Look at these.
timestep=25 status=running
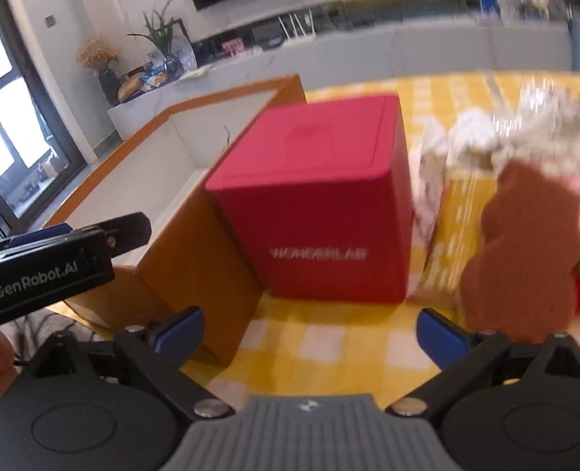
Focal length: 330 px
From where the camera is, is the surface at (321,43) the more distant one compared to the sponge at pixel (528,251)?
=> Yes
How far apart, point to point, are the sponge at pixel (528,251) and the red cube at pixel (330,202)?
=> It's about 11.8 cm.
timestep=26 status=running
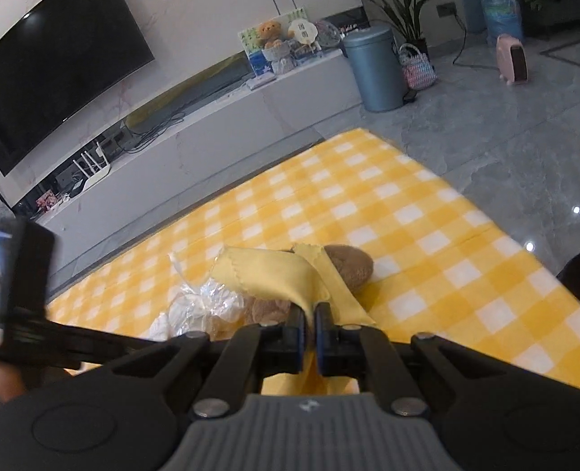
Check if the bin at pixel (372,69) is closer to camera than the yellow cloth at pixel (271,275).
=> No
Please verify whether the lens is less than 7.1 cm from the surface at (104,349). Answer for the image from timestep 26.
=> No
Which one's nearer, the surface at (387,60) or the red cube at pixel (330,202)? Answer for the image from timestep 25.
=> the red cube at pixel (330,202)
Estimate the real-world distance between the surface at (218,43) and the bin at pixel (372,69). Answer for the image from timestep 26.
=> The distance is about 81.6 cm.
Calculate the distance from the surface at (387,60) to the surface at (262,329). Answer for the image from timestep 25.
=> About 164.8 cm apart.
